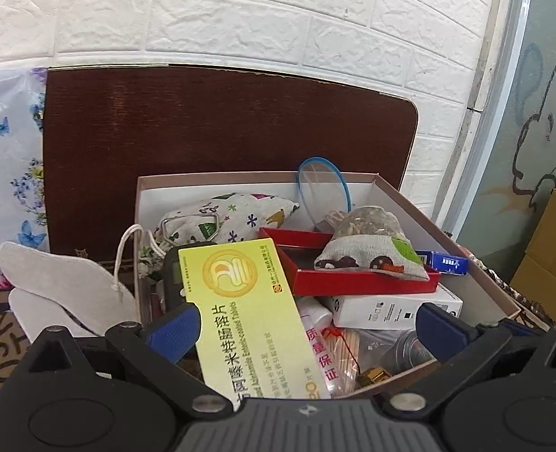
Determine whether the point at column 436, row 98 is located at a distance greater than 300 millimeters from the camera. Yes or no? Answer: Yes
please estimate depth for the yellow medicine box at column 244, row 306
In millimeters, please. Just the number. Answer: 199
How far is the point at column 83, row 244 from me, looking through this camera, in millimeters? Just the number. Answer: 345
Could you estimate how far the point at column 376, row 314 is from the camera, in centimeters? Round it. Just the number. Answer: 25
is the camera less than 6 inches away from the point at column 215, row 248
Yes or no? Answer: No
